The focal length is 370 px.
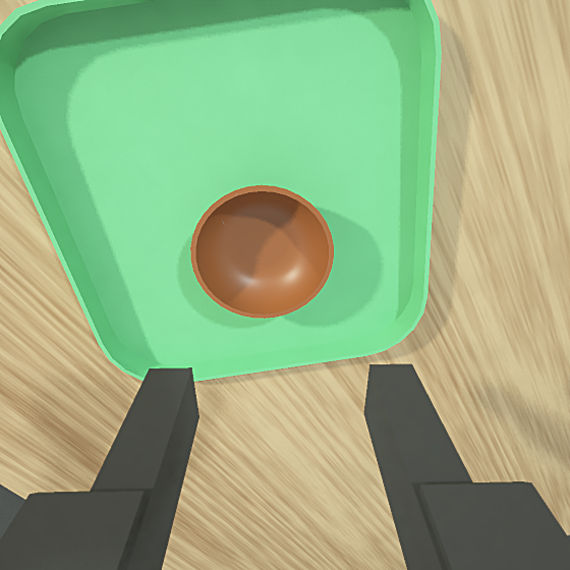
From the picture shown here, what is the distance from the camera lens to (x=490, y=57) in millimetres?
204

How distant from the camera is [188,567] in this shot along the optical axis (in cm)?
42.0

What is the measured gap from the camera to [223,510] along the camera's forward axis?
376 millimetres

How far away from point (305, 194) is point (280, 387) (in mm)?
161

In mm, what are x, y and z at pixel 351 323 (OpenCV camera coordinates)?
(50, 29, 276)

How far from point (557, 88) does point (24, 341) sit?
0.39 meters

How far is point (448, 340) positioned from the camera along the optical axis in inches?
11.57

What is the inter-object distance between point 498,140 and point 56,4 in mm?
244

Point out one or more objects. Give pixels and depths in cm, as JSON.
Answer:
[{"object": "bowl", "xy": [262, 251], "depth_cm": 24.1}, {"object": "tray", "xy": [214, 124], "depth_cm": 20.7}]

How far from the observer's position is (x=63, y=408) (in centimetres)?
29.9

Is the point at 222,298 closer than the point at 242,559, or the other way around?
the point at 222,298

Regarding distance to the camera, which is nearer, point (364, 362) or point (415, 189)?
point (415, 189)

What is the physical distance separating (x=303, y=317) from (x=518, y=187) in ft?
0.55

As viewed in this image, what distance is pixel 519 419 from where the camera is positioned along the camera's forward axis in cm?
34.3

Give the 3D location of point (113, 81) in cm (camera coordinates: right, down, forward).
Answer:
(-9.1, -10.8, 19.5)

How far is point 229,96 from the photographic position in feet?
0.66

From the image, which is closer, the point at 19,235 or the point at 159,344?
the point at 19,235

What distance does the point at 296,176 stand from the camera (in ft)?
0.73
